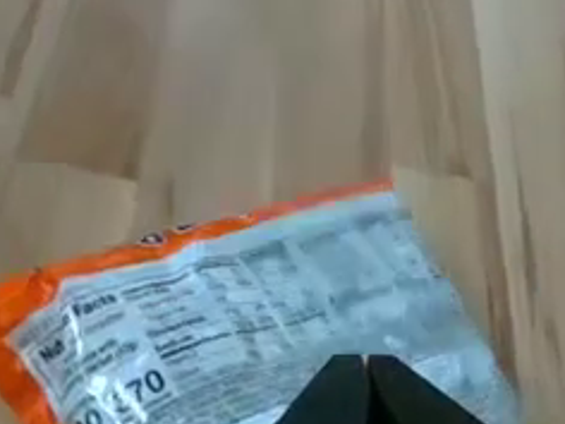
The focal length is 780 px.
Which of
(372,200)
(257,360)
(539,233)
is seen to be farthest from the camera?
(539,233)

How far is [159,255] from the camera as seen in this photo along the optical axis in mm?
200

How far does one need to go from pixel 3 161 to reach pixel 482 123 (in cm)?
18.2

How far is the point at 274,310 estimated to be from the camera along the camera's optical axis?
19.7 cm

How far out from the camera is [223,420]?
0.172m

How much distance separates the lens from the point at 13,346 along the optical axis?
189 mm

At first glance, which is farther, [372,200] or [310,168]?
[310,168]

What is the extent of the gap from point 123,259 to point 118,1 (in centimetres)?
13.0

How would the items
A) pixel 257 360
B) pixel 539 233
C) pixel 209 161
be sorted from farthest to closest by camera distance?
pixel 539 233
pixel 209 161
pixel 257 360

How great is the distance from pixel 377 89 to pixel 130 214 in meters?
0.115

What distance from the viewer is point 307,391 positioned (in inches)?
3.52

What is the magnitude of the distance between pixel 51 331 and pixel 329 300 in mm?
70

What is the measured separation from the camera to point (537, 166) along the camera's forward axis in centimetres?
31.0

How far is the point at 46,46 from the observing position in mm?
269

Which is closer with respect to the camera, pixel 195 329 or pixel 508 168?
pixel 195 329

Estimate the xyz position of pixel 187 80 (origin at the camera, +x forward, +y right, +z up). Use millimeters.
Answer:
(280, -33, 46)

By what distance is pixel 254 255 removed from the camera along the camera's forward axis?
0.678 ft

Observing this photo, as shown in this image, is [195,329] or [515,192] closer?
[195,329]

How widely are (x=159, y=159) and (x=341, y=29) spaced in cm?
10.5

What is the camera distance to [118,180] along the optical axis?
0.816 ft

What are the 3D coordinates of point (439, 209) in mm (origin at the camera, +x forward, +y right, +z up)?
(282, 57, 1)

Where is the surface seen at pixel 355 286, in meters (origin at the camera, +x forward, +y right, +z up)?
(0.212, 0.020, -0.020)

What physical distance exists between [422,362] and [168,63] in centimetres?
14.3
